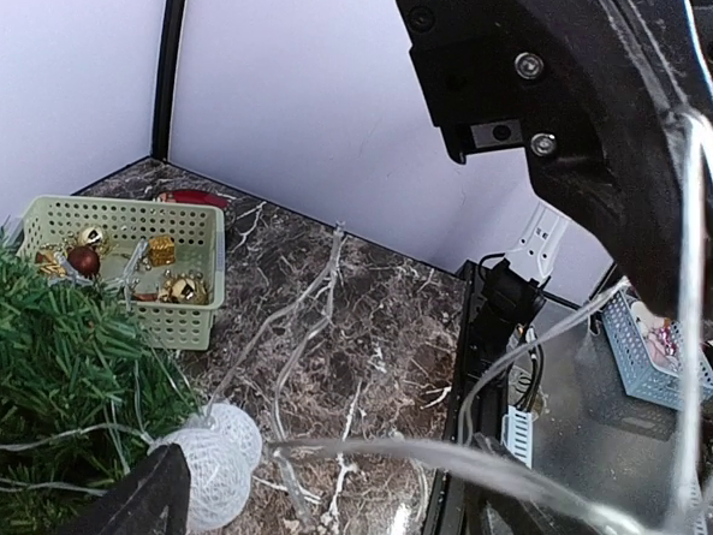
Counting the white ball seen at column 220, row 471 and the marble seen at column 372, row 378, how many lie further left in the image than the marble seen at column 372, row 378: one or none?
One
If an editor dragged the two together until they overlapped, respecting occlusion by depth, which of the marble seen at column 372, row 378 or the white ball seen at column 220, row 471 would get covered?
The marble
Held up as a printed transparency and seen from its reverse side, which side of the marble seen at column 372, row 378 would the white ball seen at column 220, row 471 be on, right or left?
Right
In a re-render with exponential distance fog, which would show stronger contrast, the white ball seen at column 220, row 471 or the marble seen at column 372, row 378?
The white ball
